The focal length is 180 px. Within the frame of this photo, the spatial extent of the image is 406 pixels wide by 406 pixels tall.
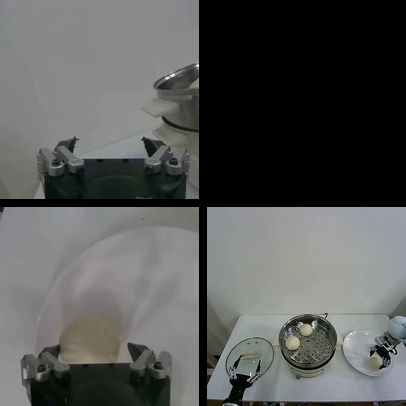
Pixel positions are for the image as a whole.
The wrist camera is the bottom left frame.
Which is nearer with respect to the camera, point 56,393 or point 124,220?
point 56,393

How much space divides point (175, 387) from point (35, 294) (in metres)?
0.238

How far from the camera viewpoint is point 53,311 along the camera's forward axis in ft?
0.770

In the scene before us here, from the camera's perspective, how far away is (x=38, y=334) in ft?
0.761

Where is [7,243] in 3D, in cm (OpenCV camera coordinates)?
(-13.6, -9.4, 25.8)

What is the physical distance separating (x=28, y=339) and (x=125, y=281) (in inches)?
6.34

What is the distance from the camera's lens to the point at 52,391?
0.128 meters

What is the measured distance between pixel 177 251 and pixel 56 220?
0.175 m

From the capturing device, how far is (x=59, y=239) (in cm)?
25.8

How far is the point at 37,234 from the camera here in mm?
258

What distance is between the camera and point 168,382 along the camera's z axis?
14.6cm

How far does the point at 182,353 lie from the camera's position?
0.252m

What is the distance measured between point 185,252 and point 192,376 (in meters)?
0.169

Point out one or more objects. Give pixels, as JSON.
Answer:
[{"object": "bun", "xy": [90, 340]}]

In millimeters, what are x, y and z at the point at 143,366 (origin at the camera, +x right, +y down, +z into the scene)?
(37, 51, 152)

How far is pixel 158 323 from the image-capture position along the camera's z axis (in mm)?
252

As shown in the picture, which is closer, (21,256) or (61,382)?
(61,382)
